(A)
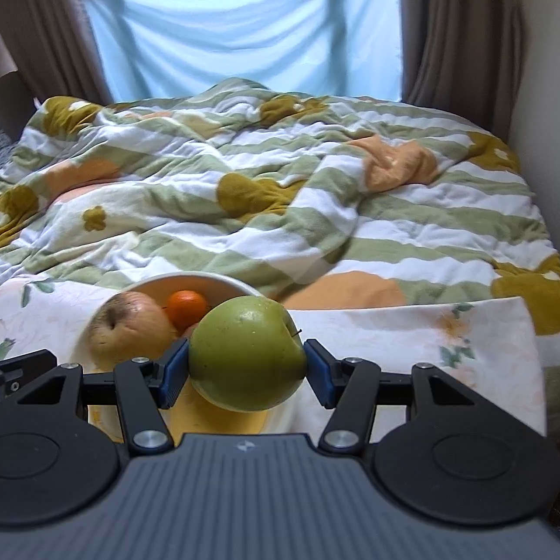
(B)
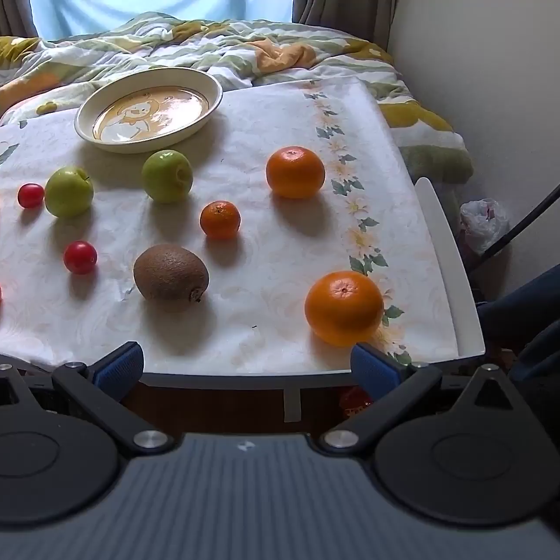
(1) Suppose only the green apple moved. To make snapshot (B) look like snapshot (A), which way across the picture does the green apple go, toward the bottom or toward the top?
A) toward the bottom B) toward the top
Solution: A
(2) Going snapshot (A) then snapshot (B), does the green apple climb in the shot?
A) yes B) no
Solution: A
